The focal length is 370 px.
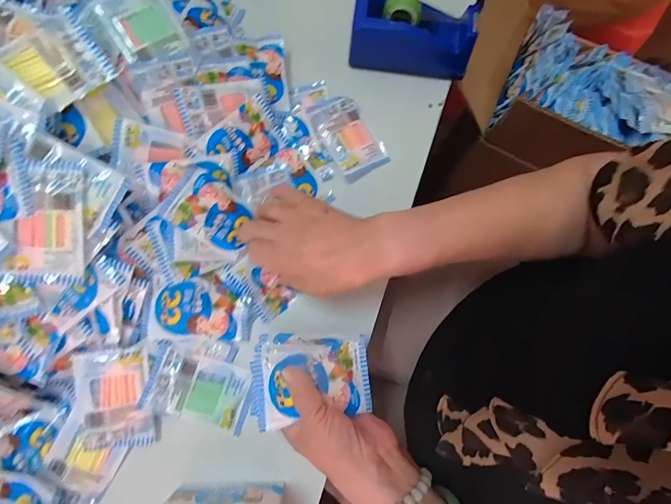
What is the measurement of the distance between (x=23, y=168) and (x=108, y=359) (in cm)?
18.7

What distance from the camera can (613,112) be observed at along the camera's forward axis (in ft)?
1.838

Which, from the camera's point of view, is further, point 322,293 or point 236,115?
point 236,115

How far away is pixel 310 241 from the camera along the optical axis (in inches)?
13.26

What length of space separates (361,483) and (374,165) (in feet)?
1.083

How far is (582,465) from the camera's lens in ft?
0.674

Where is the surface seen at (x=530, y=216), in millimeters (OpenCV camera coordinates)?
(178, -32, 341)

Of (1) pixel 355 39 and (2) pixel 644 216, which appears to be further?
(1) pixel 355 39

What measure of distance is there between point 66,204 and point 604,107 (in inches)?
27.35

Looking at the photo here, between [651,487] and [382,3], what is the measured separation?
48.3 cm

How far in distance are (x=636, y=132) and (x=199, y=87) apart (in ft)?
1.960

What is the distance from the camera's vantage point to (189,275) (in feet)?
1.262

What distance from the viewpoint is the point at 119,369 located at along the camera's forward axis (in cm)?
36.6

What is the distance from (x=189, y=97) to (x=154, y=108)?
36 millimetres

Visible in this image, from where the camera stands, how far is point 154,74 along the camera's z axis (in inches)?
14.41

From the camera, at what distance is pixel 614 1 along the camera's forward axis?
2.187ft

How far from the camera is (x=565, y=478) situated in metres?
0.206

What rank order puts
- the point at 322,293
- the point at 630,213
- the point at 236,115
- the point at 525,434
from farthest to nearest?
the point at 236,115, the point at 322,293, the point at 630,213, the point at 525,434

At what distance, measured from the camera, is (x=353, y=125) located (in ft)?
1.498

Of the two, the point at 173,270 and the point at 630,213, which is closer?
the point at 630,213

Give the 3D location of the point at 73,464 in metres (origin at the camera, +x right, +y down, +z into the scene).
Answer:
(-0.252, 0.204, 0.360)

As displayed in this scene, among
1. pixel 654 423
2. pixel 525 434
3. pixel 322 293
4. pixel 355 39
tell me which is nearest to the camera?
pixel 654 423

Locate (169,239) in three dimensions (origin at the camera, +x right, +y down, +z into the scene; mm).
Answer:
(-167, -13, 378)
